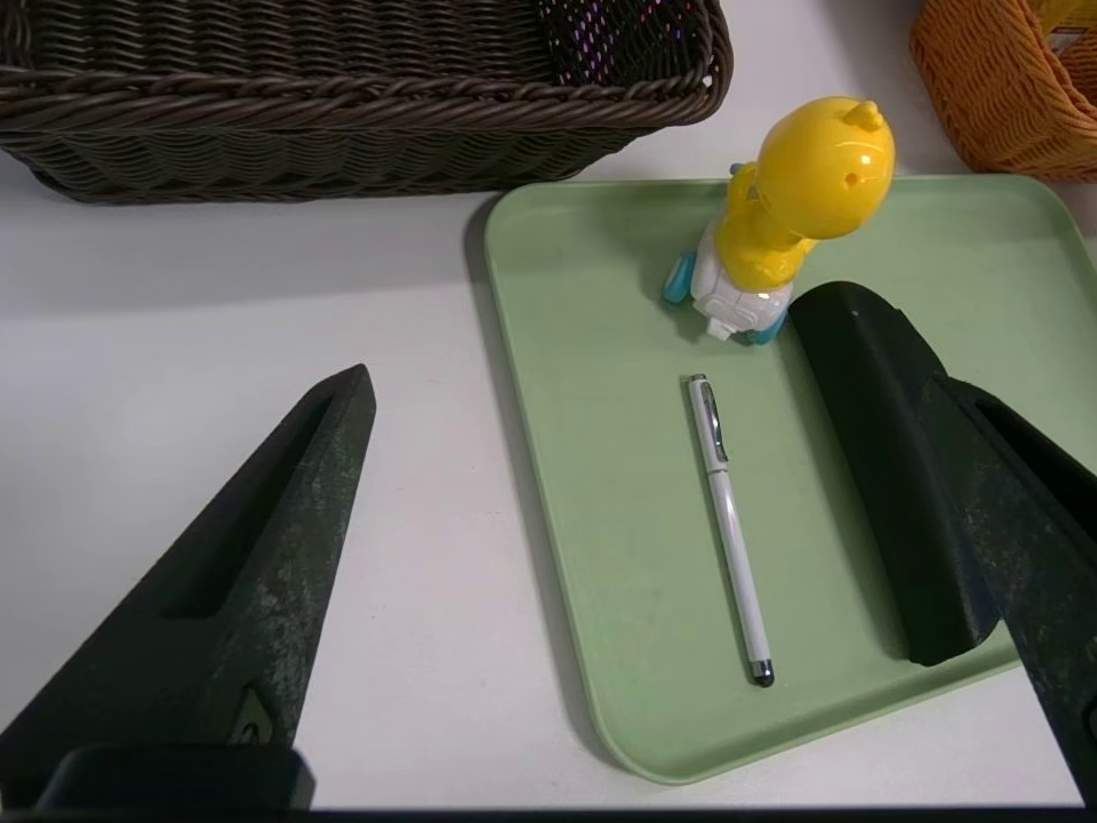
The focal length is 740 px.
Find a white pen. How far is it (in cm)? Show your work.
Location: (703, 398)
Edges: (697, 374), (765, 686)
Apparent size = √((765 − 697)² + (686 − 374)²) = 319 px
Real size ≈ 13.8 cm
Distance = focal length × real size ÷ apparent size = 740 × 13.8 ÷ 319 = 32.0 cm
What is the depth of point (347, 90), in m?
0.234
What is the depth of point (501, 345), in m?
0.330
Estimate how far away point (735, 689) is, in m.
0.303
